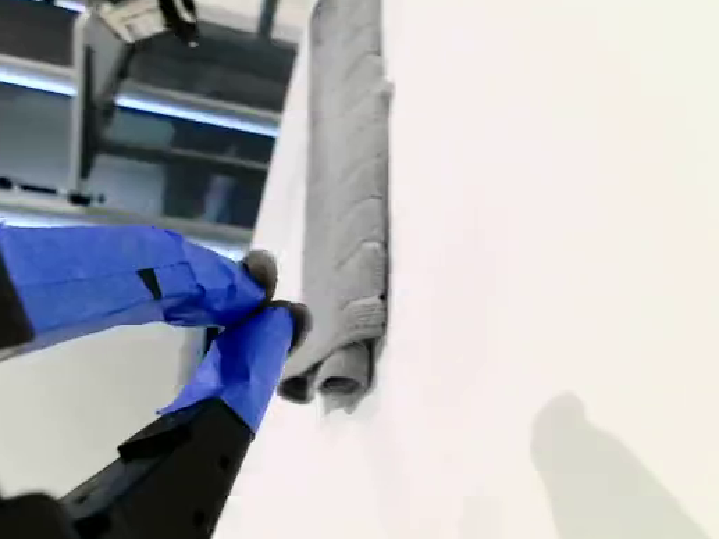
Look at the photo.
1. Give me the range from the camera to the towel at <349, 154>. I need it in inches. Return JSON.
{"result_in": 13.1}
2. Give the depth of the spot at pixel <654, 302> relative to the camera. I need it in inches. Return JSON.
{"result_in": 5.2}
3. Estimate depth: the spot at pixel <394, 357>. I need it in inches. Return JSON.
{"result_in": 9.9}
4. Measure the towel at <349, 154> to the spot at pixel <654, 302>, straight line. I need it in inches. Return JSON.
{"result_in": 8.8}
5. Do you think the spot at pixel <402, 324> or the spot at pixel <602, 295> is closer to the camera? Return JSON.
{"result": "spot at pixel <602, 295>"}
